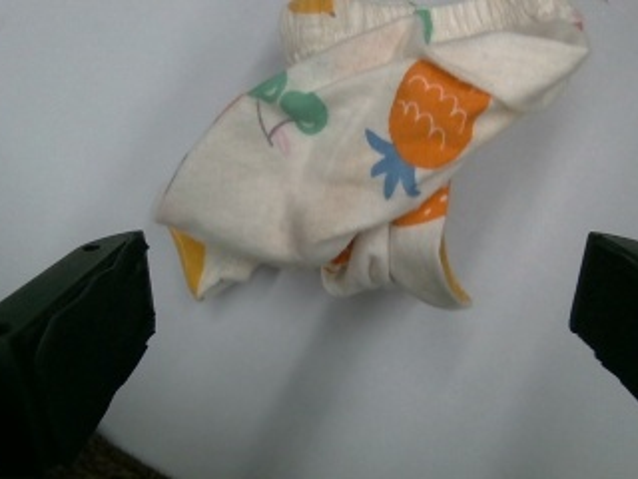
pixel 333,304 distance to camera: 17.9 cm
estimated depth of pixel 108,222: 18.5 cm
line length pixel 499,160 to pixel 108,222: 16.8 cm
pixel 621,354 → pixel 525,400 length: 11.0 cm
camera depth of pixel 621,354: 7.7 cm
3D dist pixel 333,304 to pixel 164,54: 13.1 cm
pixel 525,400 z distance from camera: 17.3 cm
